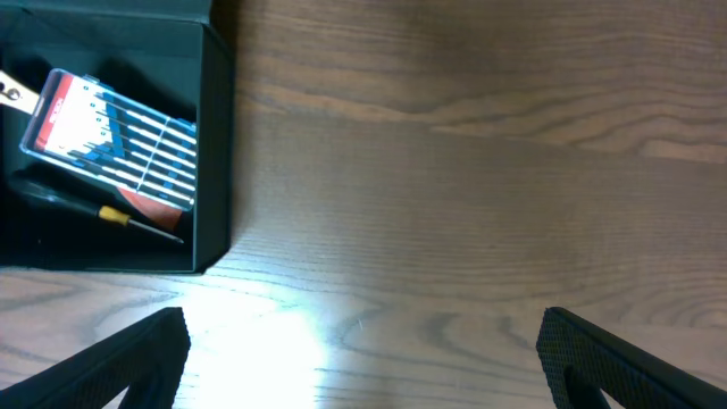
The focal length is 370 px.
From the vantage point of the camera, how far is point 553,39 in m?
0.362

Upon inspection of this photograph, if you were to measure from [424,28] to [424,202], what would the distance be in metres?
0.166

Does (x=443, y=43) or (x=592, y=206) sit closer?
(x=443, y=43)

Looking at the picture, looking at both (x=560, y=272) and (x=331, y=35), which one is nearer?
(x=331, y=35)

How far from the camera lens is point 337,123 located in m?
0.350

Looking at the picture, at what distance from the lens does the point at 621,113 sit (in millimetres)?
375

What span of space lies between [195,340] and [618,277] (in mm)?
437

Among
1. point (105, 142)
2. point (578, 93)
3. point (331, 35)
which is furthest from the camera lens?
point (578, 93)

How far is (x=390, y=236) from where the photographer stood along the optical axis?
0.362 metres

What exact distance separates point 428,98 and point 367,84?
0.199ft

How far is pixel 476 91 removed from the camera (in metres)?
0.359

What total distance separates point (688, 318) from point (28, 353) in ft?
2.195

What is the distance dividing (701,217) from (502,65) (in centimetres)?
27.3

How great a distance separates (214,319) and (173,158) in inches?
6.16

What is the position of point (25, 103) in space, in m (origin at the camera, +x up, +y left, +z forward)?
(0.081, 0.273, 0.298)

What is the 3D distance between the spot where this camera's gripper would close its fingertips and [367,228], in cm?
26.5

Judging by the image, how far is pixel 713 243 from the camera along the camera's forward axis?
1.295 ft

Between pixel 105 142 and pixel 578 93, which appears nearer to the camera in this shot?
pixel 105 142

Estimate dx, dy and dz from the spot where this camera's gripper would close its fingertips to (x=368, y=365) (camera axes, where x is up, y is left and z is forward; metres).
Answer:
(-0.128, -0.009, 0.275)

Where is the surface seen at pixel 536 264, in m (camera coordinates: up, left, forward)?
(-0.063, -0.182, 0.378)

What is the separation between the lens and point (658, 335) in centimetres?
39.7

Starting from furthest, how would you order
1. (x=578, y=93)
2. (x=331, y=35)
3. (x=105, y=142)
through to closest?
(x=578, y=93), (x=331, y=35), (x=105, y=142)

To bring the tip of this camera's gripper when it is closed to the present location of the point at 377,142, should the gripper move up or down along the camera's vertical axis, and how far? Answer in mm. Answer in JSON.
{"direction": "up", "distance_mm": 93}

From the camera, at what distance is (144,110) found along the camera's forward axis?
0.305 meters

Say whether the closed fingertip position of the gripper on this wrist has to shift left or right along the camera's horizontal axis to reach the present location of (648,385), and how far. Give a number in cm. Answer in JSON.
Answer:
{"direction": "right", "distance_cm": 4.9}

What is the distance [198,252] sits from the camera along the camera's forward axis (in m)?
0.271

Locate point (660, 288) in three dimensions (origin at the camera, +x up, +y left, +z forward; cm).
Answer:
(-9.2, -32.4, 39.3)
